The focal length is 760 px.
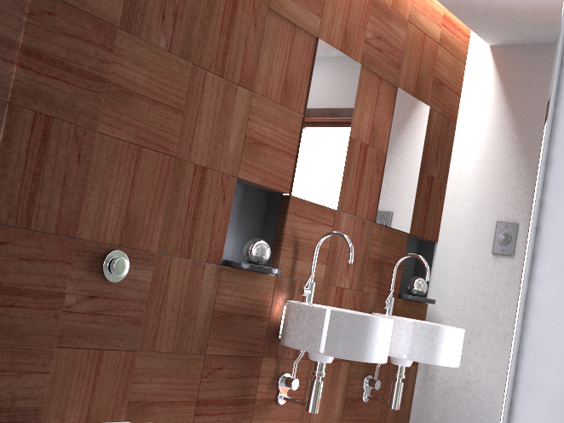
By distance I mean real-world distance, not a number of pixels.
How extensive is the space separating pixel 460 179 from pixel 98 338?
86 centimetres

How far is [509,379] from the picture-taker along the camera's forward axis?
3.42ft

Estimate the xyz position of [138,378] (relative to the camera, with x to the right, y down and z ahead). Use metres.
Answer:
(-0.29, 0.33, 1.50)

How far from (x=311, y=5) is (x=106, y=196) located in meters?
0.62

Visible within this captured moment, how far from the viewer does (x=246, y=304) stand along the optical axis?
1.36 meters

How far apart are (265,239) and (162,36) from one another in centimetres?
56

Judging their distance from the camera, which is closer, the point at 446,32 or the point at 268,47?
the point at 446,32

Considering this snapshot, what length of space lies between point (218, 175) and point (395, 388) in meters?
0.55

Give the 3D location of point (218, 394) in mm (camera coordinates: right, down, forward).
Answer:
(-115, 330, 1360)

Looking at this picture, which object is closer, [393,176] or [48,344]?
[393,176]

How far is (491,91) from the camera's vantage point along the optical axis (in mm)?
1138

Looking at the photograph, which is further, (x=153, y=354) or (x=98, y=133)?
(x=98, y=133)

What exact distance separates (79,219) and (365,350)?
0.81 meters

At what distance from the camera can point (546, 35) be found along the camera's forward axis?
3.61ft

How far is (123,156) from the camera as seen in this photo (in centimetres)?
165

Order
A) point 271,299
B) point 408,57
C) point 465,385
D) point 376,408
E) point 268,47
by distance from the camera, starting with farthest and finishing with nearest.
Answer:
1. point 268,47
2. point 271,299
3. point 408,57
4. point 376,408
5. point 465,385

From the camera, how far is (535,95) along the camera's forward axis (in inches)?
43.1

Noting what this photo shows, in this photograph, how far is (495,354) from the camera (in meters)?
1.06

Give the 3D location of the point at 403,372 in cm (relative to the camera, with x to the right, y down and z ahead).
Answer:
(18, 24, 114)

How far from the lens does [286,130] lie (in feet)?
4.51

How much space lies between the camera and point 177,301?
57.7 inches

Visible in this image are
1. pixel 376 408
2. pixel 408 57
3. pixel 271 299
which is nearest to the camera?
pixel 376 408

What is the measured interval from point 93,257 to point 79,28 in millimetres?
585
